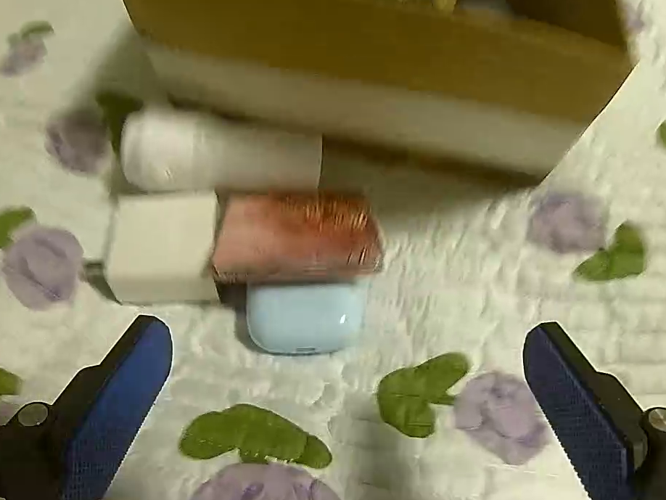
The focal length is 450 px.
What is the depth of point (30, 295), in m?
0.170
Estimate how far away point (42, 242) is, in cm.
18.9
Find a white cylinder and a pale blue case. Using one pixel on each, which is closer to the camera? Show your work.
White cylinder: at (220, 150), depth ≈ 20.3 cm
Pale blue case: at (306, 317), depth ≈ 17.9 cm
Comparison: 17.9 < 20.3
Closer: pale blue case
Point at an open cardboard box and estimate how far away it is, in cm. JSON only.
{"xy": [371, 34], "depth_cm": 15.6}
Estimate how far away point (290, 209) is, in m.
0.201
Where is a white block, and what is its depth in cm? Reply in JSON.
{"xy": [161, 249], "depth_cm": 18.6}
